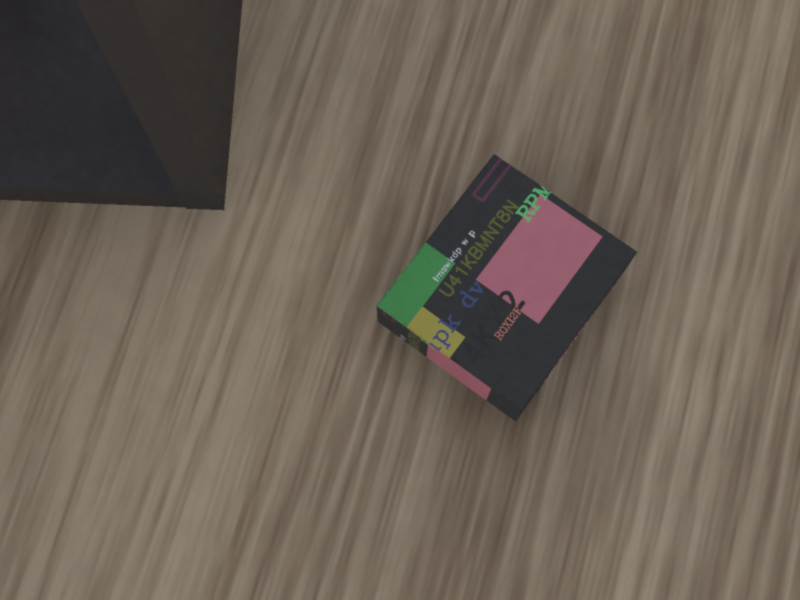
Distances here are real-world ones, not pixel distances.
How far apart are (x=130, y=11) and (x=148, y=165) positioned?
158 millimetres

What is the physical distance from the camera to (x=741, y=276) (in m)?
0.49

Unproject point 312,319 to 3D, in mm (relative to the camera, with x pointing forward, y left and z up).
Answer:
(486, 37, -8)

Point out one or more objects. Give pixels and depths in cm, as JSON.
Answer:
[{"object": "box", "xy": [504, 286], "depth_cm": 46.1}]

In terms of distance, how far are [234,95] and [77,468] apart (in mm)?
175

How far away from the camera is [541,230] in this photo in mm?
467

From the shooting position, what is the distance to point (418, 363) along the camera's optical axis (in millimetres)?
481

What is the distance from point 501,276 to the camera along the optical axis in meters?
0.46

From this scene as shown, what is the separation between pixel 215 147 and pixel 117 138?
0.05m

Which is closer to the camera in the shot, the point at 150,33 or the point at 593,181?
the point at 150,33

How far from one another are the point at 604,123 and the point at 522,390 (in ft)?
0.44

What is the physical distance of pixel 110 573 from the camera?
459 millimetres

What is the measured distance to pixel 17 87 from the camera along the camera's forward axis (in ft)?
1.62

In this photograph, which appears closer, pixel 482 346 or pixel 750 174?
pixel 482 346

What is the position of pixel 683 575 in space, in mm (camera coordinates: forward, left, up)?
(459, -113, -110)

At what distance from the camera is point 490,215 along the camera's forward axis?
46.8 centimetres

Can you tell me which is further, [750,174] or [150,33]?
[750,174]

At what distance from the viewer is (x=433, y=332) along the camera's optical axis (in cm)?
45.6
